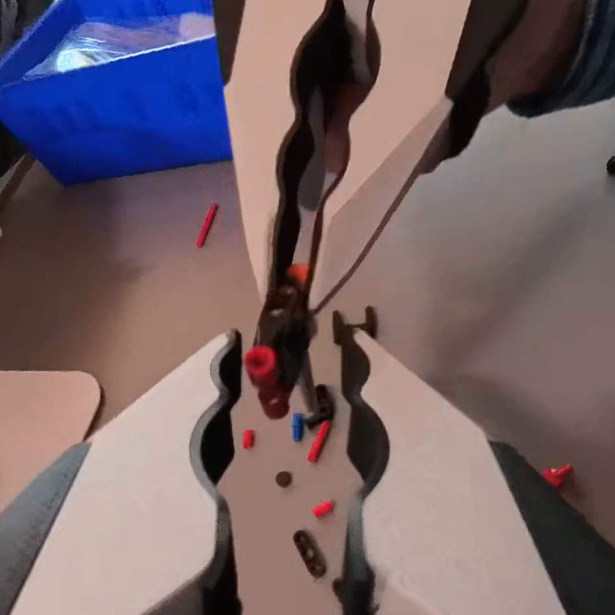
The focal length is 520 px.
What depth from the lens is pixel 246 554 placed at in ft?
0.787

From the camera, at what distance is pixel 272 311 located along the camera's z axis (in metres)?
0.135

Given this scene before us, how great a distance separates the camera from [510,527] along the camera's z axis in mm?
74

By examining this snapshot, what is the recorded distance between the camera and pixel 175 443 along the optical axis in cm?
9.0

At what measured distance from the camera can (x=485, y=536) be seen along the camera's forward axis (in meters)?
0.072

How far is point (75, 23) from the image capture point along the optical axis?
1.987ft

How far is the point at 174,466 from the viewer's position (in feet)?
0.275

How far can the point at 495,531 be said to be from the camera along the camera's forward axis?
7.3 centimetres

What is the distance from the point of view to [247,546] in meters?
0.242
